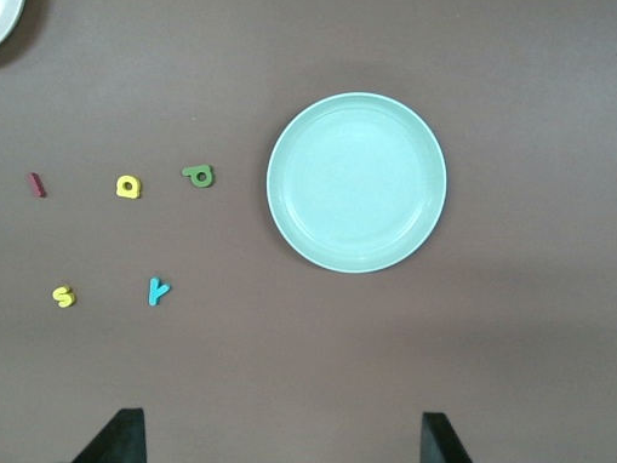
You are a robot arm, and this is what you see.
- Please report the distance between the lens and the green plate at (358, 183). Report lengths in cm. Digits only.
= 54.1
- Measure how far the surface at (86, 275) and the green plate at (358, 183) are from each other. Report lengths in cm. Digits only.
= 34.8
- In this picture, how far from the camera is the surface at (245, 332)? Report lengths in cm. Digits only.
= 58.2
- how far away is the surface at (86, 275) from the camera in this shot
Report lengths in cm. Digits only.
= 57.6
